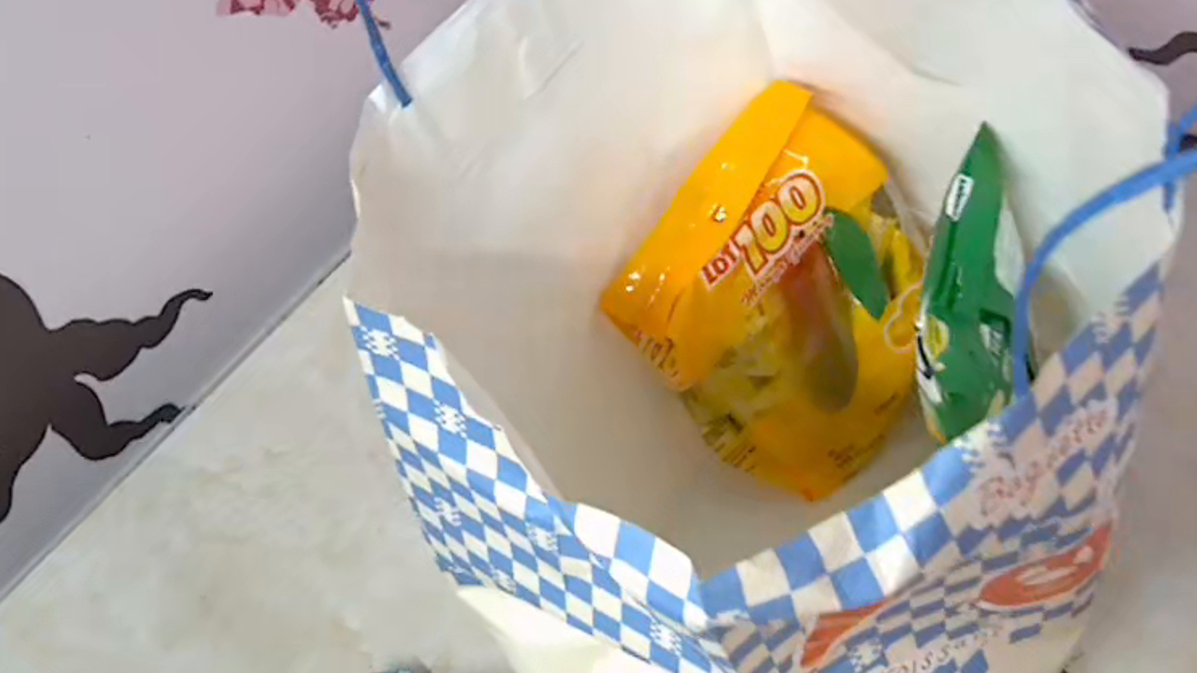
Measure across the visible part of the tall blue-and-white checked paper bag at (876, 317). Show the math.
Physical size ≈ 28.2 cm
Opposite edges: (429, 38), (1123, 471)
Apparent size = √((1123 - 429)² + (471 - 38)²) = 818 px
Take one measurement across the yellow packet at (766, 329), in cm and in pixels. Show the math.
Physical size ≈ 13.7 cm
Opposite edges: (690, 413), (891, 195)
Apparent size = √((891 - 690)² + (413 - 195)²) = 297 px
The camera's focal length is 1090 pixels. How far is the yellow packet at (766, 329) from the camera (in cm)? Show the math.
Distance = focal length × physical size / apparent size = 1090 × 13.7 / 297 = 50.3 cm
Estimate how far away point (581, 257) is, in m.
0.515
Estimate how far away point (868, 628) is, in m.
0.308
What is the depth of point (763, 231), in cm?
50.4
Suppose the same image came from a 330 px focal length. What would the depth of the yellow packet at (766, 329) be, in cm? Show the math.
Distance = focal length × physical size / apparent size = 330 × 13.7 / 297 = 15.2 cm
